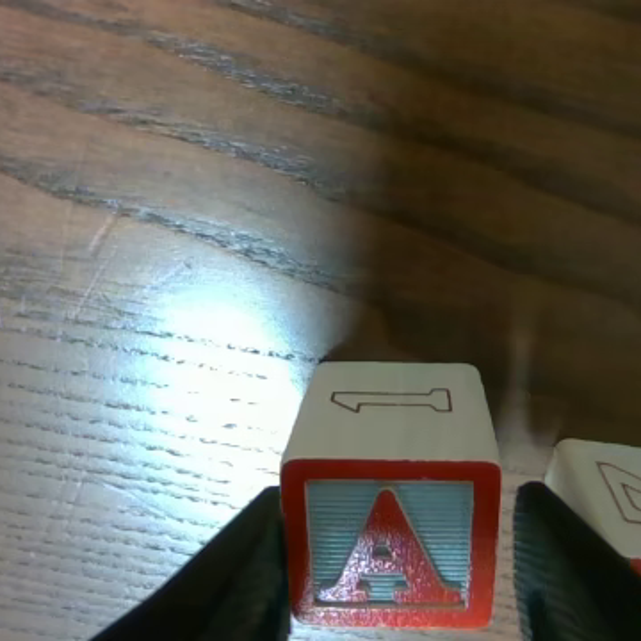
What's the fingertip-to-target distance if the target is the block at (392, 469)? The straight-line distance between the gripper tips and the block at (392, 469) is 2.3 cm.
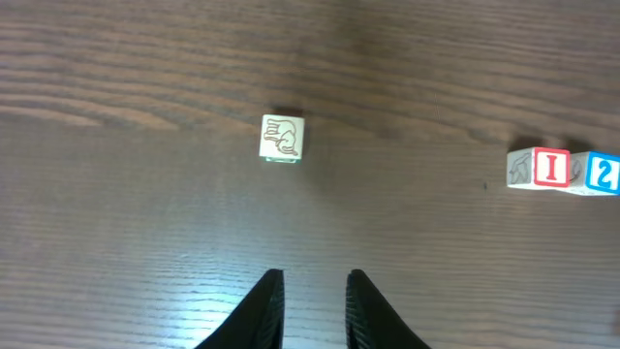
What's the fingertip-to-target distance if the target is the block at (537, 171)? The straight-line distance between the gripper tips and the block at (537, 171) is 22.6 cm.
